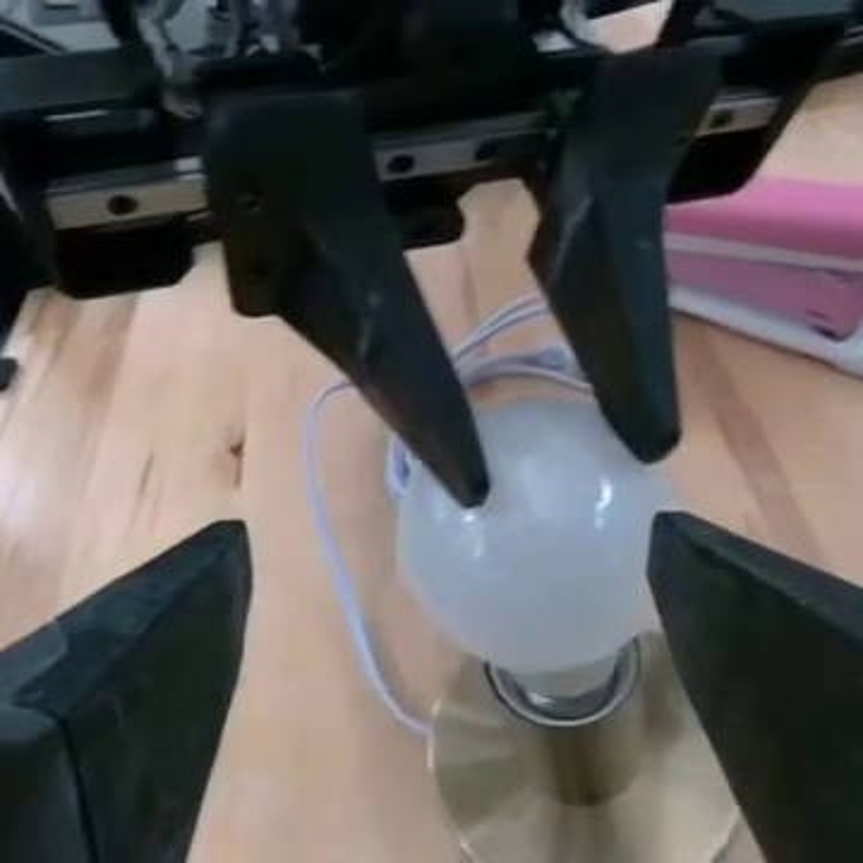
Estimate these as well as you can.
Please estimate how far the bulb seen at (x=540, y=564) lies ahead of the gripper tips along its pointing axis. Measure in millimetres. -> approx. 30 mm
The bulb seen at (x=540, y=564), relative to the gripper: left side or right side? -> right
